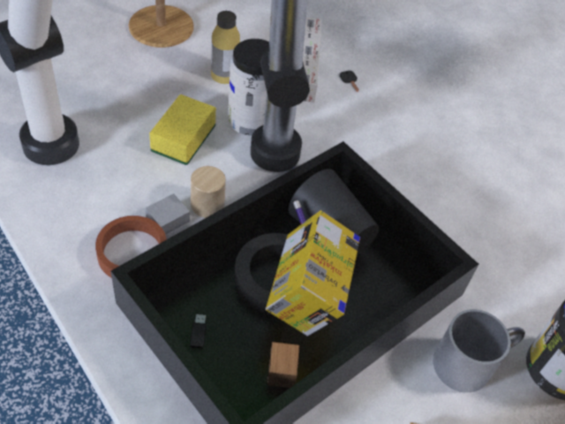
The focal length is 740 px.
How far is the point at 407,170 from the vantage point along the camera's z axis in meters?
1.14

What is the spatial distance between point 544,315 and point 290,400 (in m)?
0.40

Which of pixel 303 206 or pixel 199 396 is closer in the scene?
pixel 199 396

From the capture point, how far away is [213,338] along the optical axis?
0.93 meters

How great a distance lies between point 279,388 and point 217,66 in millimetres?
547

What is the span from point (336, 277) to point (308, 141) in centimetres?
34.1

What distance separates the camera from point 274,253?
1.01 m

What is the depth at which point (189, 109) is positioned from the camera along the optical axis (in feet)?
3.67

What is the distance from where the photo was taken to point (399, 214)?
1.01 meters

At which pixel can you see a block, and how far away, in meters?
[169, 213], 1.015 meters

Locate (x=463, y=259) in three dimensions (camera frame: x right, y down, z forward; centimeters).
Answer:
(23.0, 6.0, 94.7)

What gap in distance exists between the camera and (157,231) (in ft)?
3.26

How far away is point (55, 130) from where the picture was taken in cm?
104.9

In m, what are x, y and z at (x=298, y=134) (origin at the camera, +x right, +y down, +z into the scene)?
(0.025, -0.116, 1.116)

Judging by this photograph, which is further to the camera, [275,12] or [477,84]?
[477,84]

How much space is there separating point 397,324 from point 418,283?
13.9cm

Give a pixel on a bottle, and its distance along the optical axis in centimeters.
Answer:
[223,46], 115.8 centimeters

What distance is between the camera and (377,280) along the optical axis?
1.00 m

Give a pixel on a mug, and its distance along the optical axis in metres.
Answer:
(476, 344), 0.948 metres

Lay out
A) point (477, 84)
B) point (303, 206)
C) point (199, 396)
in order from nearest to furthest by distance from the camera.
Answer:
point (199, 396) → point (303, 206) → point (477, 84)

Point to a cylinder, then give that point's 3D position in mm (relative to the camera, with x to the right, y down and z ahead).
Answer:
(207, 191), at (-101, -28, 1000)
